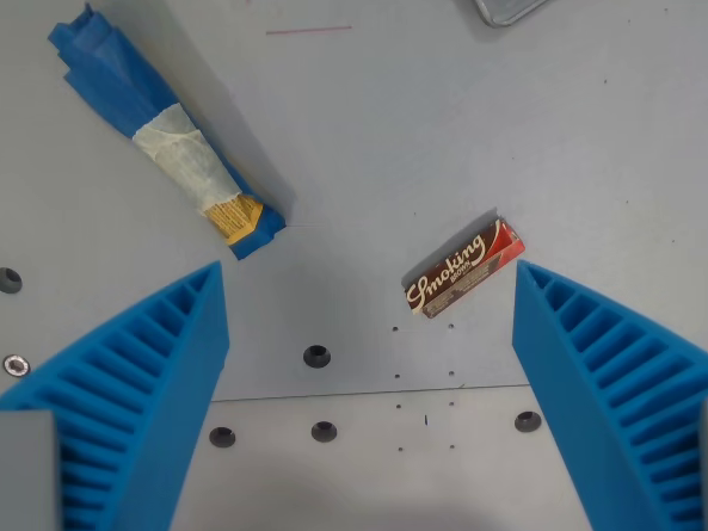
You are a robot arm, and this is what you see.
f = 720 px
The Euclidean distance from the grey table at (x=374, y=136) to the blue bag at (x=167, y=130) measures 11 cm.
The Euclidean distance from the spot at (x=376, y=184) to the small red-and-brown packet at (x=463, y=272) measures 7 cm.
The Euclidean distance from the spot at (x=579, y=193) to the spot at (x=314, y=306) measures 18 cm.
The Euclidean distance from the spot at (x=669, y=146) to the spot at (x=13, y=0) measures 37 cm.
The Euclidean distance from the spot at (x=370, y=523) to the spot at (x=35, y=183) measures 33 cm.
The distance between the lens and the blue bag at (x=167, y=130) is 38 cm.
